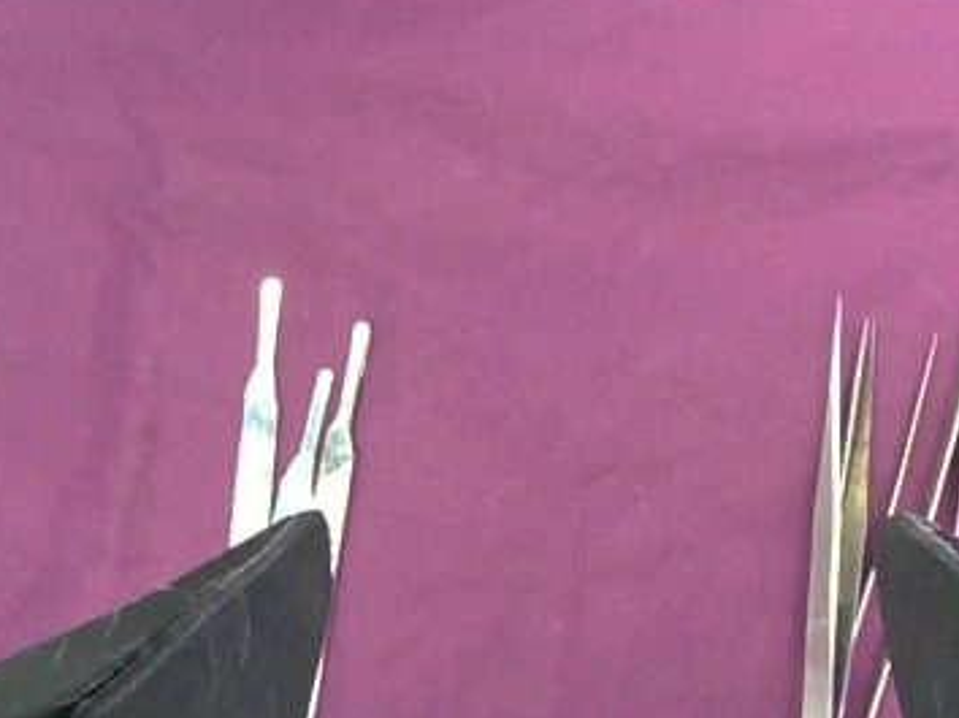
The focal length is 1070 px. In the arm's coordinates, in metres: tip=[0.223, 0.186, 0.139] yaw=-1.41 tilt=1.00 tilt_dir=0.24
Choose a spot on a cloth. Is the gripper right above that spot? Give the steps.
Cloth: pixel (581, 60)
Going straight down, the gripper lands at: (669, 541)
Offset right in the image ≈ -0.021 m
Offset up in the image ≈ 0.124 m
Image right, in the arm's axes = (cos(yaw), sin(yaw)) = (cos(-1.41), sin(-1.41)) = (0.160, -0.987)
Image up, in the arm's axes = (-sin(yaw), cos(yaw)) = (0.987, 0.160)
Move = offset right × image right + offset up × image up = -0.021 × (0.160, -0.987) + 0.124 × (0.987, 0.160) = (0.119, 0.041) m
Goal = tip + move = (0.223, 0.186) + (0.119, 0.041) = (0.342, 0.227) m
Distance to move = √(0.119² + 0.041²) = 0.126 m
Lined up (within 0.02 m)? 0.126 ≥ 0.02, so no
